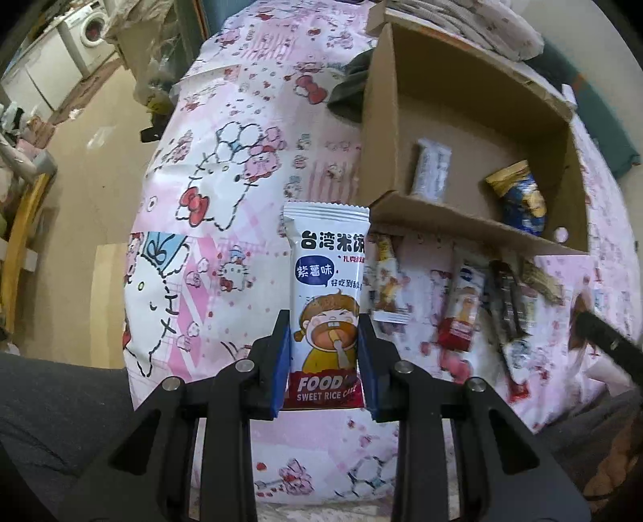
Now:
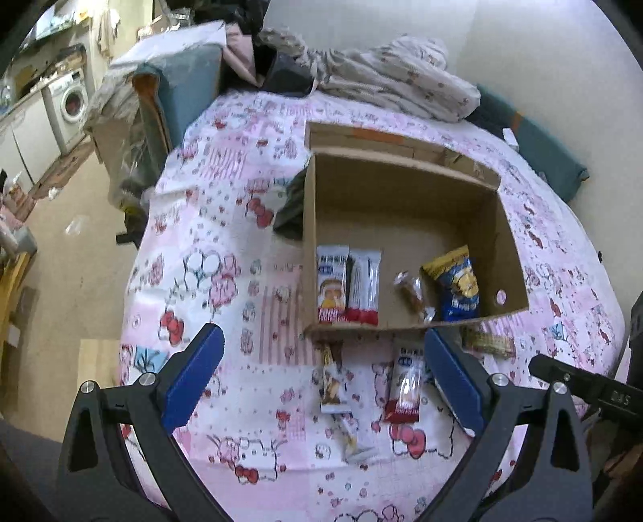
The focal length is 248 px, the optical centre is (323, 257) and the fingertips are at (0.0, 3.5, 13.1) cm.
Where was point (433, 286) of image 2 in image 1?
[497, 203]
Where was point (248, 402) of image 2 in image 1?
[279, 300]
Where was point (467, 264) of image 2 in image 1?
[536, 186]
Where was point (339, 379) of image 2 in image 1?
[398, 280]
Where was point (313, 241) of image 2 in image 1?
[391, 107]
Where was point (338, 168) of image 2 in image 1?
[415, 44]
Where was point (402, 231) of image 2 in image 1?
[472, 137]
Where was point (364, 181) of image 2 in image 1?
[441, 67]
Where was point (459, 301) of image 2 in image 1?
[527, 221]
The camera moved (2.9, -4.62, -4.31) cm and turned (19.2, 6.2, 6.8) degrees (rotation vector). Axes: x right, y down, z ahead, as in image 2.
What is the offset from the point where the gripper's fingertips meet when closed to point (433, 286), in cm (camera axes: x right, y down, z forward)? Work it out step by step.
Same point in image 1: (497, 203)
Lens distortion: too large to triangulate
Depth: about 32.3 cm
Right of the camera: about 15.5 cm
Down from the camera: about 4.1 cm
Offset = (right, down, depth) - fingertips = (15.5, 4.1, 32.3) - (0.0, 3.5, 13.1) = (15.5, 0.6, 19.2) cm
Between the fingers? no
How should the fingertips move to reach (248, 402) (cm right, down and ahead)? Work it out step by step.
Same point in image 1: (279, 300)
Lens distortion: too large to triangulate
Depth: about 21.3 cm
Right of the camera: about -7.6 cm
Down from the camera: about 14.8 cm
Offset = (right, down, depth) - fingertips = (-7.6, 14.8, 21.3) - (0.0, 3.5, 13.1) = (-7.6, 11.3, 8.2) cm
Between the fingers? no
